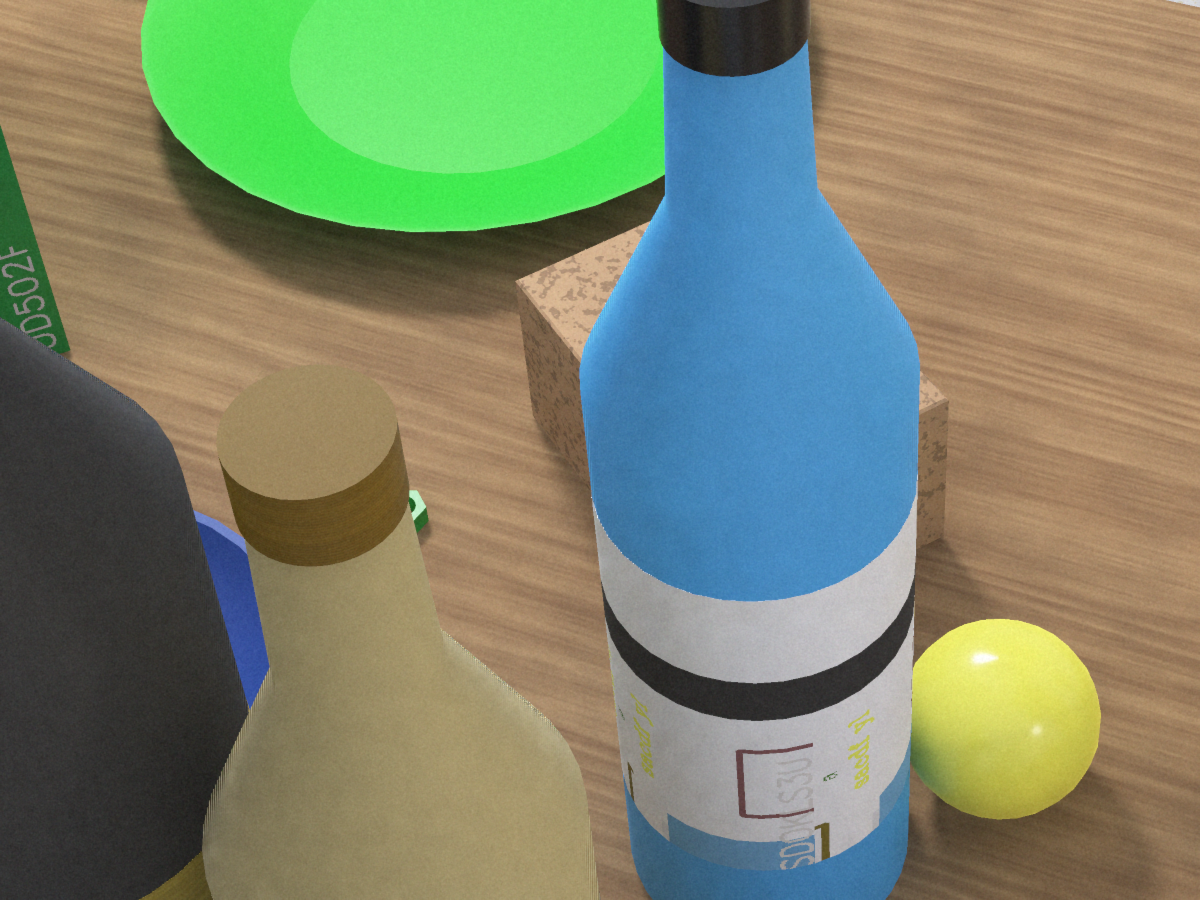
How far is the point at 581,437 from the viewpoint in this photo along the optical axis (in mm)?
819

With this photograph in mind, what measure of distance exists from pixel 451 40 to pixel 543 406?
0.192 meters

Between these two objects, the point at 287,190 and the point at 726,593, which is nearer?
the point at 726,593

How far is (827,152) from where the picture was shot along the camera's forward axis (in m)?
0.929

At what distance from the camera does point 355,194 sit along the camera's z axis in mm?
910

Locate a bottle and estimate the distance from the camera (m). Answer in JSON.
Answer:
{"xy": [754, 494], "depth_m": 0.585}

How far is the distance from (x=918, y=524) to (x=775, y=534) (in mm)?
214

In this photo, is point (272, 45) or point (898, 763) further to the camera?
point (272, 45)

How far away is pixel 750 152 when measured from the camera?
0.542 m

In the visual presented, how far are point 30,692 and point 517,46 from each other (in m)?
0.506

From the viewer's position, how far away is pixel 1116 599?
0.794 meters

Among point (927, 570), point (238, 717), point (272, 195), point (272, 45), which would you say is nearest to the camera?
point (238, 717)

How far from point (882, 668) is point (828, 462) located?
0.280 ft

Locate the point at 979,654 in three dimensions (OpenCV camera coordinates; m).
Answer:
(0.100, 0.054, 0.718)

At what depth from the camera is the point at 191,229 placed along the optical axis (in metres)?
0.925

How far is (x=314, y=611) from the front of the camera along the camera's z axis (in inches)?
18.23

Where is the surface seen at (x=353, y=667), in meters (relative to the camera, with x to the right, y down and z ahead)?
(-0.043, 0.038, 0.474)

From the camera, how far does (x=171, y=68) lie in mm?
950
